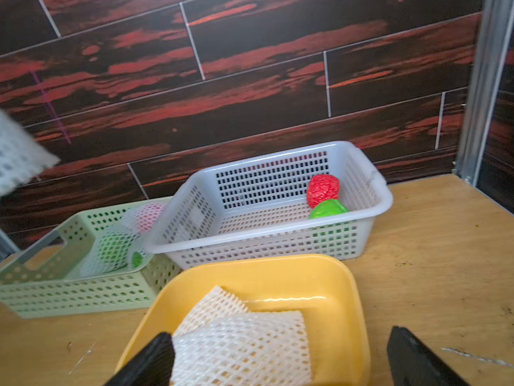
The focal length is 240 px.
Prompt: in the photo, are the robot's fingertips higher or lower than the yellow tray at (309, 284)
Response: lower

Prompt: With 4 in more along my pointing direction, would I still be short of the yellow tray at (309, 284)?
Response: yes

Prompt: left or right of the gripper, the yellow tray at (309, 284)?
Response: right

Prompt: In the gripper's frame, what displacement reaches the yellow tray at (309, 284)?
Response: right 1.7 in / down 5.7 in / forward 7.2 in

